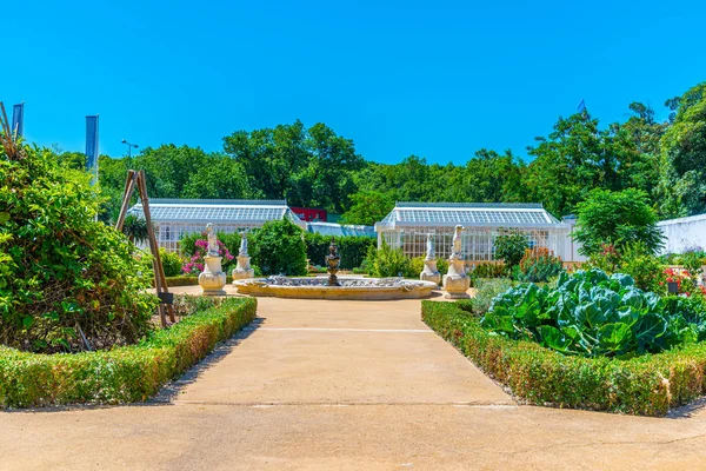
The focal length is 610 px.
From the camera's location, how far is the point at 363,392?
591 centimetres

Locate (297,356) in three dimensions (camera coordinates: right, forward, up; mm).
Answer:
(-713, 7816, -1538)

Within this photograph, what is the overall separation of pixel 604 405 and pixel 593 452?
127cm

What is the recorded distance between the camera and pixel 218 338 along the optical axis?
8.65 meters

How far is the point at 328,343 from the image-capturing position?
29.4 feet

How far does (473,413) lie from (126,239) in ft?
16.0

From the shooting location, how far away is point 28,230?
255 inches

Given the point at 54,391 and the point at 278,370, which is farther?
the point at 278,370

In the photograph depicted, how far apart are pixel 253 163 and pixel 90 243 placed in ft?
127

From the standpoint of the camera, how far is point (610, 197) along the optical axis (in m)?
22.7

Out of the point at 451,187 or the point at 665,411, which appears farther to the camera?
the point at 451,187

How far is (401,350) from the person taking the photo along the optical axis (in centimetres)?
838

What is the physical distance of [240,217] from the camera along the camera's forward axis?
30.2m

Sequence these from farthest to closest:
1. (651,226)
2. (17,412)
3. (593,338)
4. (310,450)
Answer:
(651,226) > (593,338) > (17,412) > (310,450)

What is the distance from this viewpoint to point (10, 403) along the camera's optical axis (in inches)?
205

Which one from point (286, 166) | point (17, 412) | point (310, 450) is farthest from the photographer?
point (286, 166)

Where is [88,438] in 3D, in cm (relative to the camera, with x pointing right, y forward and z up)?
(-189, 439, -145)

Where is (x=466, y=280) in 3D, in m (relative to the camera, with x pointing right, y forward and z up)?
(3.04, 16.39, -1.21)

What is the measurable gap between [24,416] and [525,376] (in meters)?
4.31

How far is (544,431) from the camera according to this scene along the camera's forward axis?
4.69 metres

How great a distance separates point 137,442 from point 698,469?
3743 mm

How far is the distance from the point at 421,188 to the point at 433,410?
4490 cm

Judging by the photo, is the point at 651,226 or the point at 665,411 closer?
the point at 665,411
